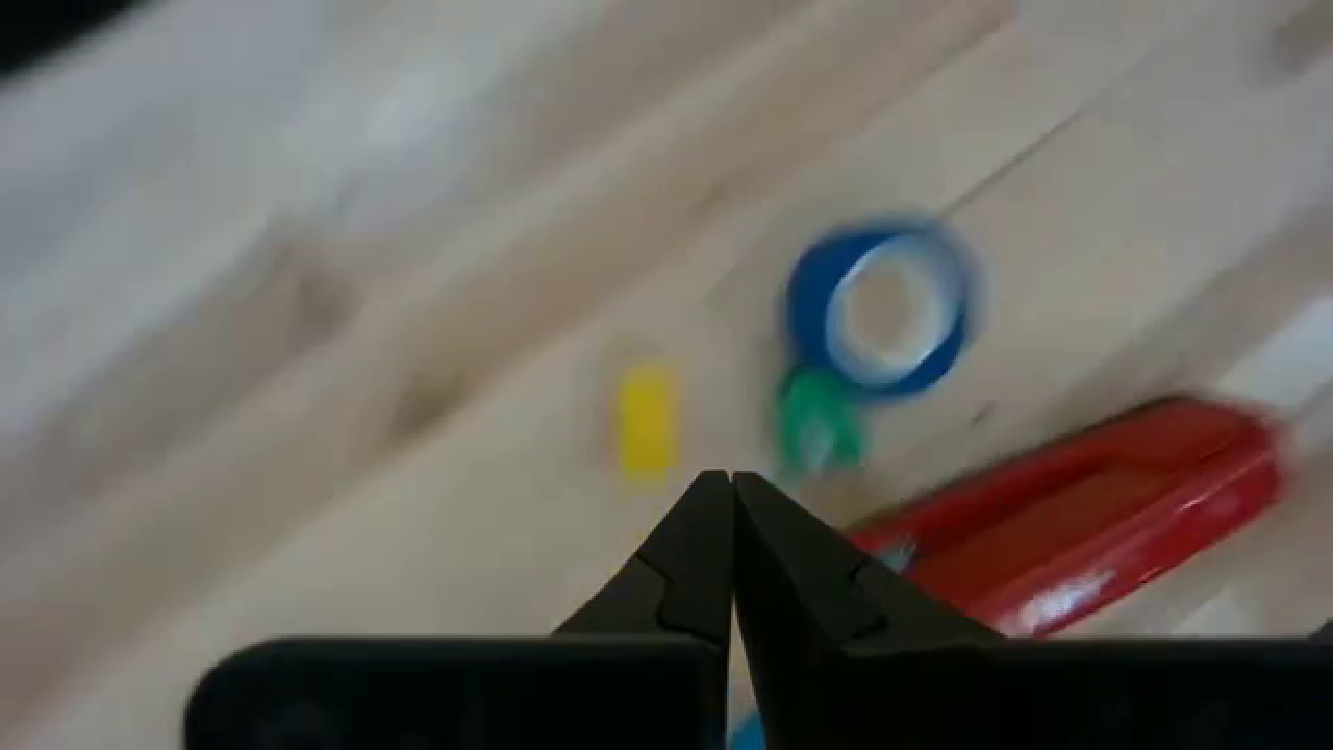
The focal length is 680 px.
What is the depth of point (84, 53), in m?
0.20
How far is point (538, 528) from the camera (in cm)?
24.3
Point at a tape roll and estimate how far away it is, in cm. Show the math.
Position in the image: (882, 303)
Opposite edges: (787, 319), (971, 301)
Apparent size = √((971 - 787)² + (319 - 301)²) = 185 px
Real size ≈ 6.4 cm
Distance from the camera = focal length × real size / apparent size = 680 × 6.4 / 185 = 23.5 cm
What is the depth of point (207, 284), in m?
0.21
